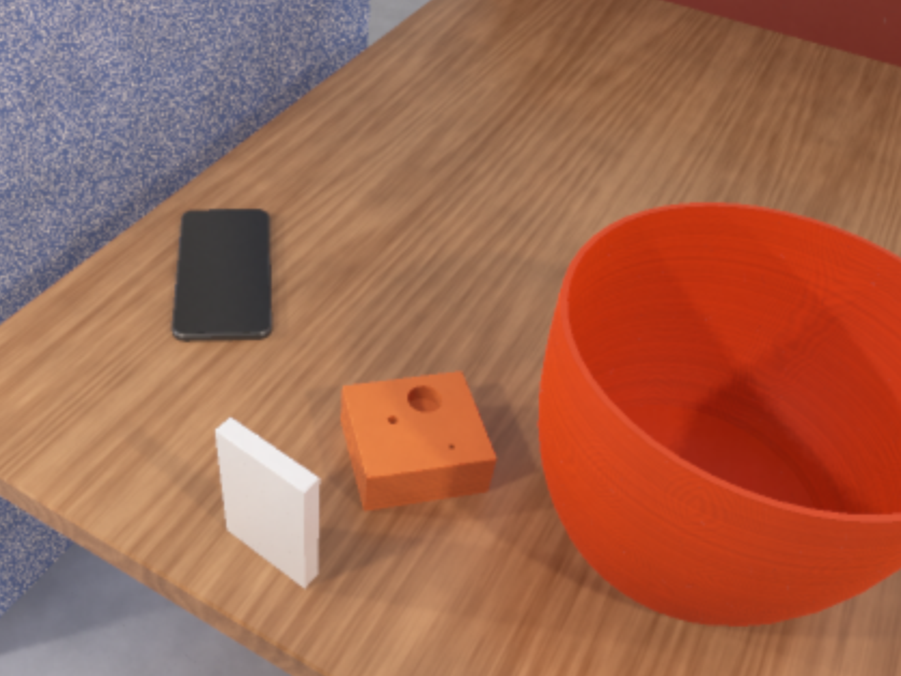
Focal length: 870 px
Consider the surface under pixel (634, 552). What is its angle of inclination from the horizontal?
81 deg
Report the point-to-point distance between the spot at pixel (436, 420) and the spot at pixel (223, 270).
23.3 centimetres
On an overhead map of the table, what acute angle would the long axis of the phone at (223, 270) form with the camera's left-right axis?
81 deg
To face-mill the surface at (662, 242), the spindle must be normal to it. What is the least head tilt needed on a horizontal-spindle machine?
1 deg
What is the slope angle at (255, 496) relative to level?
90 deg
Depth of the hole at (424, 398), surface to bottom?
1.3 centimetres
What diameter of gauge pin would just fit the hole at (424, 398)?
2.3 centimetres
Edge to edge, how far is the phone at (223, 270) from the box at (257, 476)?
15.5 centimetres
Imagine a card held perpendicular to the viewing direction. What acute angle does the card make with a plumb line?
44 deg
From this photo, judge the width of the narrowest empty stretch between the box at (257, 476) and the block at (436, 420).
5.4 centimetres
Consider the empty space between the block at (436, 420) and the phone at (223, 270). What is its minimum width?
9.5 centimetres
